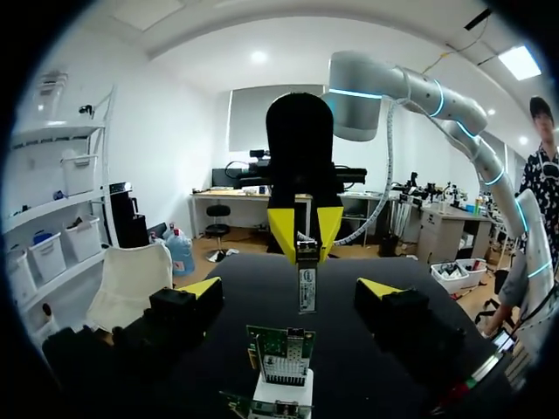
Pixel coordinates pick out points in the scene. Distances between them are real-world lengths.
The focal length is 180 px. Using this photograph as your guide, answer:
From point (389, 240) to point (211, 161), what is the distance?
3.122 meters

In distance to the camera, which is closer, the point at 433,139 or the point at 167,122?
the point at 167,122

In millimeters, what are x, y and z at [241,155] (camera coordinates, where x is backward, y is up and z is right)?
(-3005, 1002, -805)

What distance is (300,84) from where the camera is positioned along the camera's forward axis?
2.535 meters

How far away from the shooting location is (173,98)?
5.870 feet

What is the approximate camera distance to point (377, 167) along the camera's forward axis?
2.687 metres

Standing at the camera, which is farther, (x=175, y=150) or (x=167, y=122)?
(x=175, y=150)

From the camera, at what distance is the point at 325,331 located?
29.5 centimetres

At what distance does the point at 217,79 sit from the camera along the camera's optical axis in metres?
2.189

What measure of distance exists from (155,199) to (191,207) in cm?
77.8

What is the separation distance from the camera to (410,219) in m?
2.064

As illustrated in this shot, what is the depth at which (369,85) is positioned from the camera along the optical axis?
0.719ft

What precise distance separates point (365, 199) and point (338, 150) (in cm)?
89.1

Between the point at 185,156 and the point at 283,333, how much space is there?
2.833m

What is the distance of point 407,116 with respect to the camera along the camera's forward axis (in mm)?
2309

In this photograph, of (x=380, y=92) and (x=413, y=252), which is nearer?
(x=380, y=92)

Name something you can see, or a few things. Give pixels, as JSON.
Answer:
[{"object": "optical module", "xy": [306, 284]}]

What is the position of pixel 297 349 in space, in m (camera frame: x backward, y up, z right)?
(-0.140, -0.130, 0.009)
